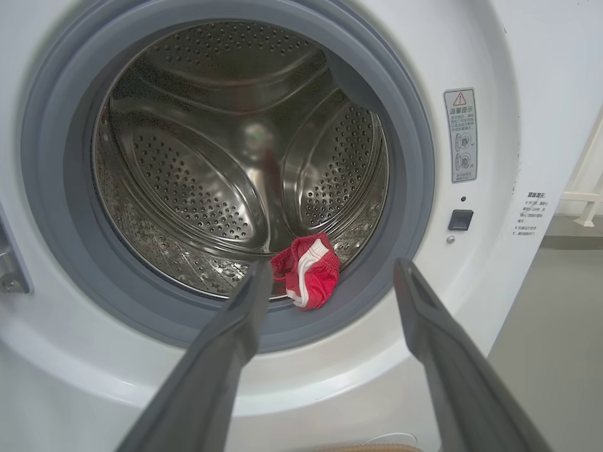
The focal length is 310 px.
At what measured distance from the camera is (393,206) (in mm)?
296

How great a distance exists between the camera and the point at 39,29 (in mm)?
186

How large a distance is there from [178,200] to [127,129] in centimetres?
14.5

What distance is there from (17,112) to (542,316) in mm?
1181

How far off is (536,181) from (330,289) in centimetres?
23.1

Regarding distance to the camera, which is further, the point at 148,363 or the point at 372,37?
the point at 148,363

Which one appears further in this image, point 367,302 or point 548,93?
point 367,302

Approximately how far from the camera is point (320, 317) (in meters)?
0.33

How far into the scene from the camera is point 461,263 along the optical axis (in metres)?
0.31

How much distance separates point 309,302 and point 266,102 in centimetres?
34.7

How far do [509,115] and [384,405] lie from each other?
355mm

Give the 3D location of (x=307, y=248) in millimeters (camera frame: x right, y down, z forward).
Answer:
(8, 28, 367)

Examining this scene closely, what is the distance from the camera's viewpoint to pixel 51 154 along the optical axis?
222 mm

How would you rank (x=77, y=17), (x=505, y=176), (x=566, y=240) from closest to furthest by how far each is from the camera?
(x=77, y=17)
(x=505, y=176)
(x=566, y=240)

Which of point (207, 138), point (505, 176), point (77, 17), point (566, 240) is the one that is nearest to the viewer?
point (77, 17)

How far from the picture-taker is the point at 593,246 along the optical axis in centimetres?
122.7

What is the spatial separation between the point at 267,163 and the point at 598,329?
1.06m

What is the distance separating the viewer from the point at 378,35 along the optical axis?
0.21m

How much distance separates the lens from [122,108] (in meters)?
0.47

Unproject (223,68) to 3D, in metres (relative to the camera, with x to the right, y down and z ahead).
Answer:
(-0.117, -0.241, 0.468)

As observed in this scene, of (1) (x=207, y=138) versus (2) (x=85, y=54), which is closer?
(2) (x=85, y=54)

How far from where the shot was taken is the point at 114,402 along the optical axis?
0.32m

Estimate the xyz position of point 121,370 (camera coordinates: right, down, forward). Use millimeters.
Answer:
(-179, 145, 318)
